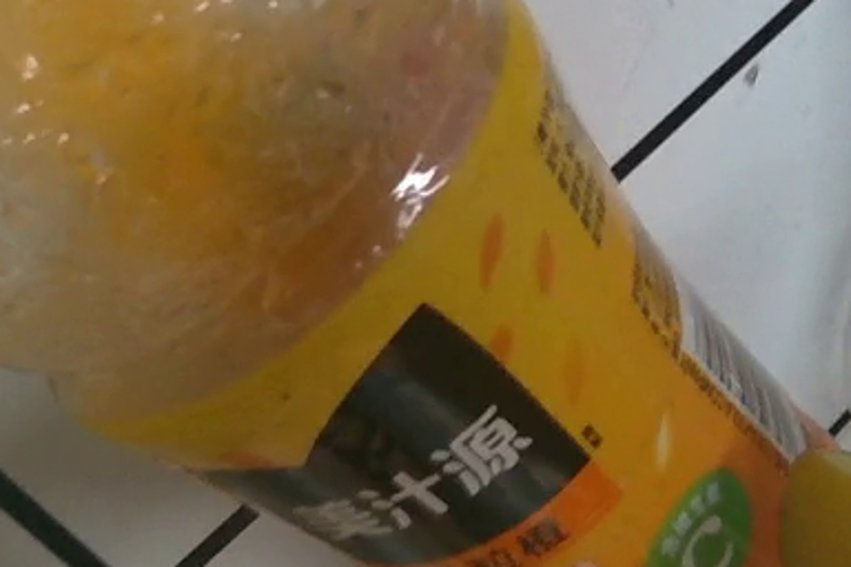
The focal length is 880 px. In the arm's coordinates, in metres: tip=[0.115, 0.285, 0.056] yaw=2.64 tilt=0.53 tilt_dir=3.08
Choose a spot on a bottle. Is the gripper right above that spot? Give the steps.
Bottle: at (433, 379)
Going straight down, the gripper lands at: (346, 507)
Error right in the picture ~ 0.003 m
Error up in the picture ~ 0.020 m
Picture right, in the arm's axes = (cos(yaw), sin(yaw)) = (cos(2.64), sin(2.64)) = (-0.877, 0.481)
Picture up, in the arm's axes = (-sin(yaw), cos(yaw)) = (-0.481, -0.877)
Move = error right * picture right + error up * picture up = 0.003 * (-0.877, 0.481) + 0.020 * (-0.481, -0.877) = (-0.012, -0.016) m
Goal = tip + move = (0.115, 0.285) + (-0.012, -0.016) = (0.103, 0.269) m
Length of the move = sqrt((-0.012)**2 + (-0.016)**2) = 0.02000 m
Lined up (within 0.02 m)? 0.02000 >= 0.02, so no
